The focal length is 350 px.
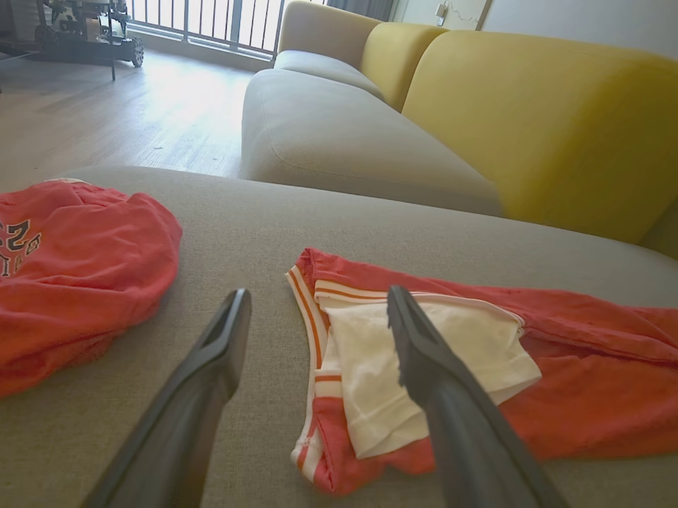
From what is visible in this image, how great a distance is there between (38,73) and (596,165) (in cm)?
260.1

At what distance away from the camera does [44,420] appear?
15.7cm

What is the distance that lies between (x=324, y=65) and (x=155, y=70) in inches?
55.89

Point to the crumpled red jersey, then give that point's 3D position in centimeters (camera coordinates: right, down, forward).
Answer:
[42,281], at (-16.0, 1.5, 17.3)

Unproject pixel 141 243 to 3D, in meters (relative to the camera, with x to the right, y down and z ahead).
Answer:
(-0.131, -0.007, 0.222)

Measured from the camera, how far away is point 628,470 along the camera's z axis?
22.9 cm

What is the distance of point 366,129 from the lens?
0.909 meters

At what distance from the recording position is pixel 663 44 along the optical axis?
0.869 meters

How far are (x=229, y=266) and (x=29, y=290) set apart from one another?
0.137 metres

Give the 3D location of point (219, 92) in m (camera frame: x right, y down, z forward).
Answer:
(-0.839, -1.139, 2.412)

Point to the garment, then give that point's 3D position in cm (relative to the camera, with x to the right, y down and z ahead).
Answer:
[605, 353], at (22.2, 8.3, 29.1)

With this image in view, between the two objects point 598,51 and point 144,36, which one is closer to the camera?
point 598,51

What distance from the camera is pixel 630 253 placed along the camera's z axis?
1.900 ft

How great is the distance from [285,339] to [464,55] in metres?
1.303

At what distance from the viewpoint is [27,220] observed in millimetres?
244

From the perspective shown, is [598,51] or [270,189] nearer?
[270,189]

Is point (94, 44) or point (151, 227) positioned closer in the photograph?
point (151, 227)

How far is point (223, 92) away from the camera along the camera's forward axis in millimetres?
2409

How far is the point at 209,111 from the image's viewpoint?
1.961m
